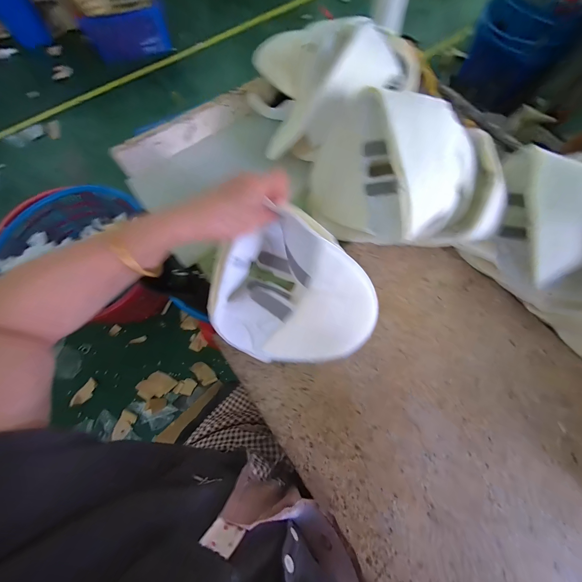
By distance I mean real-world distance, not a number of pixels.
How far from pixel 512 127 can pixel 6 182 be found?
241.2 cm

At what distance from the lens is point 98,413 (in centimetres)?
99.0

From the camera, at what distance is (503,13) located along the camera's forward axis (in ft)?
3.985

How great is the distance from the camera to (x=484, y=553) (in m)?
0.289

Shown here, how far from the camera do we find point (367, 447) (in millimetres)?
327

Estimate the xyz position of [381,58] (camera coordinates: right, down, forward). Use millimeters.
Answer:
(113, -291, 332)

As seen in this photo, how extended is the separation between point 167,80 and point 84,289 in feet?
5.488

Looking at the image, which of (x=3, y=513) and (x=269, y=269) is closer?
(x=3, y=513)

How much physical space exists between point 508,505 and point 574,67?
6.379 feet

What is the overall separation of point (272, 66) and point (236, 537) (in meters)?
0.651

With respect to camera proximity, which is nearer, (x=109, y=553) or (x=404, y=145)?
(x=109, y=553)

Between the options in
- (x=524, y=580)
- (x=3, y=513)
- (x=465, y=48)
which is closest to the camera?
(x=3, y=513)

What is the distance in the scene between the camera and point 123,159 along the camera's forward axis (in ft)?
1.367

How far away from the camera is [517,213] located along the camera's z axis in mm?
358

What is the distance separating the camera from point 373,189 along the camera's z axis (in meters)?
0.383

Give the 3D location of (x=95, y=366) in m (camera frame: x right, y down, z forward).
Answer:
(-0.764, 0.294, 1.038)

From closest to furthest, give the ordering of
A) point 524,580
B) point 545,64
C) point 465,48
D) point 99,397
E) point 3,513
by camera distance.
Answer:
point 3,513, point 524,580, point 99,397, point 545,64, point 465,48

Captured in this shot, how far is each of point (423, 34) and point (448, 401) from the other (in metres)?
1.977

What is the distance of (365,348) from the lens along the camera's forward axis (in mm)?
370

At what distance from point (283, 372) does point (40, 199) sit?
3.743 ft

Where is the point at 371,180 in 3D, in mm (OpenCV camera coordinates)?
(116, -160, 384)

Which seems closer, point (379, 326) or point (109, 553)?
point (109, 553)

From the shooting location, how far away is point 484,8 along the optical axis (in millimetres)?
1249
